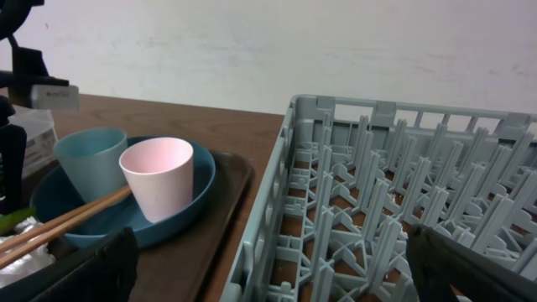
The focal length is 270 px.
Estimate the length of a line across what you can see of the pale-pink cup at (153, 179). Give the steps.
Real size ~ 6.7 cm
Endpoints: (132, 189), (192, 162)
Size in pixels = sqrt((192 - 132)**2 + (189 - 162)**2) = 66 px
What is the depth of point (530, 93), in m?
0.499
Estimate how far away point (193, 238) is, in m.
0.311
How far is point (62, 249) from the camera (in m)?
0.291
